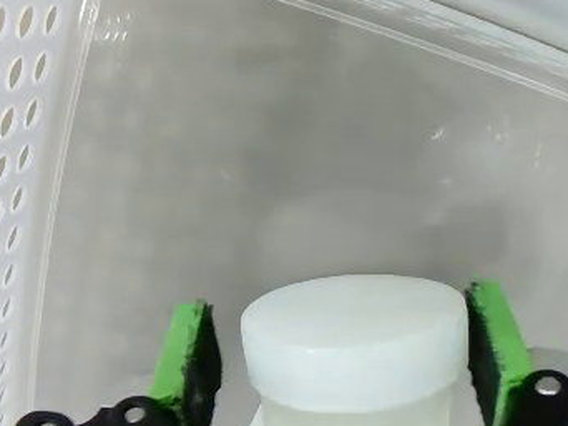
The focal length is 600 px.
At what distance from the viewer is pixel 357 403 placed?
11.6 cm

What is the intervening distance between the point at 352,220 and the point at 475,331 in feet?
0.148

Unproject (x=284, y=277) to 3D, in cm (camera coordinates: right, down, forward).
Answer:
(0.0, 1.8, 16.6)

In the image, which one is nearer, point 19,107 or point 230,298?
point 19,107

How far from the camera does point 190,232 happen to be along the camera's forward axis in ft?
0.533

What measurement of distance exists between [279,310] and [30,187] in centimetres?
7.6

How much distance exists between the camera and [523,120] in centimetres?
14.7

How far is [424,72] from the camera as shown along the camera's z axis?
0.472 feet

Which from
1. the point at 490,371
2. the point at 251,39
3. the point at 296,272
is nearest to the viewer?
the point at 490,371

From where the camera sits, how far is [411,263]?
0.163 metres

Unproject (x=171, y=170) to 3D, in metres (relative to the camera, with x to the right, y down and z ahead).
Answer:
(-0.030, -0.011, 0.156)

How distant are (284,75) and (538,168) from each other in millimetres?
72

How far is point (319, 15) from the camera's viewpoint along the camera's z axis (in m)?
0.140

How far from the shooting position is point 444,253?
16.1 centimetres

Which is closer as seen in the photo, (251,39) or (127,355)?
(251,39)

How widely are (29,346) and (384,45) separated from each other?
14.0 cm

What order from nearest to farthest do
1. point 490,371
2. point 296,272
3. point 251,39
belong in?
point 490,371 → point 251,39 → point 296,272

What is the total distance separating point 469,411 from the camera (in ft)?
0.599

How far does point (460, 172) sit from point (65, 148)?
0.347 ft

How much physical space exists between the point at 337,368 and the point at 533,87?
0.087 metres

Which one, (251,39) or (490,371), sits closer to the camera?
(490,371)

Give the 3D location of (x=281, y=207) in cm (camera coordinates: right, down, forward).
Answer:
(-0.1, -0.1, 15.9)

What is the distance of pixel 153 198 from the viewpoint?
0.523ft
